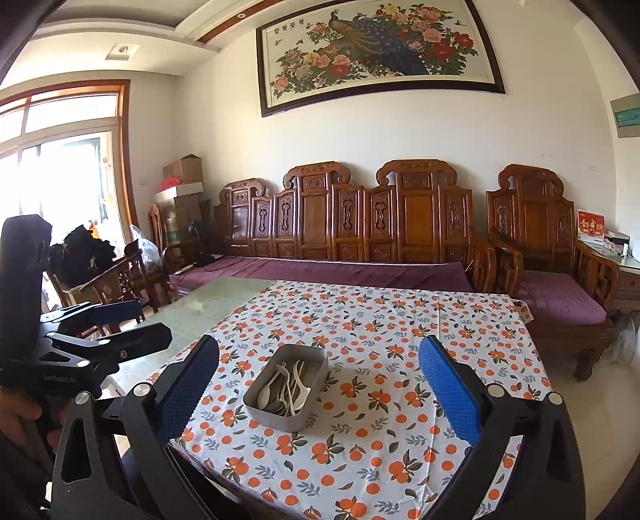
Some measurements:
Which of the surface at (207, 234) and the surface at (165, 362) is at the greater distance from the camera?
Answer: the surface at (207, 234)
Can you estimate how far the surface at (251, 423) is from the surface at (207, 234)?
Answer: 2.05 metres
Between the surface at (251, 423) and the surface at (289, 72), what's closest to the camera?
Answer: the surface at (251, 423)
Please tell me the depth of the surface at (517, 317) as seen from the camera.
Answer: 0.60 metres
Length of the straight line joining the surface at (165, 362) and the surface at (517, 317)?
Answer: 1.11 metres
